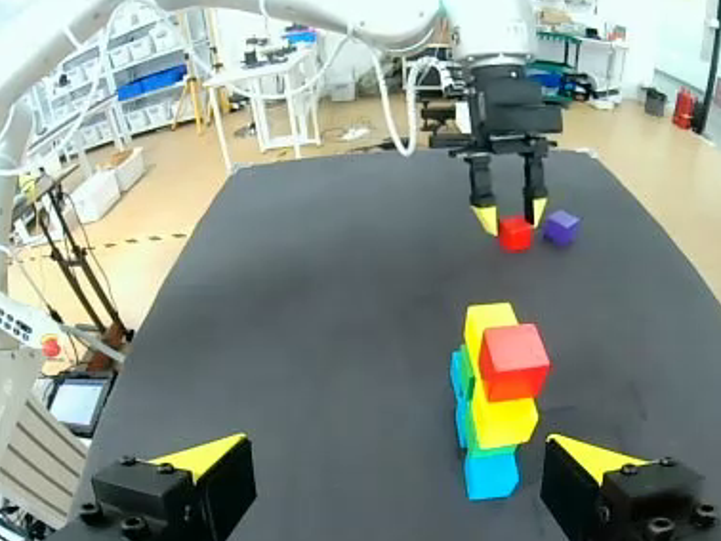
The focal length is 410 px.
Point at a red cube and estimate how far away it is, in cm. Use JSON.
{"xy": [512, 360], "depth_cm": 19.9}
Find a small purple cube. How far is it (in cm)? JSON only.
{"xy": [559, 223], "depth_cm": 46.0}
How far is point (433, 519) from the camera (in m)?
0.244
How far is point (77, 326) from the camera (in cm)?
141.4
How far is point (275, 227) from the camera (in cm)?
51.2
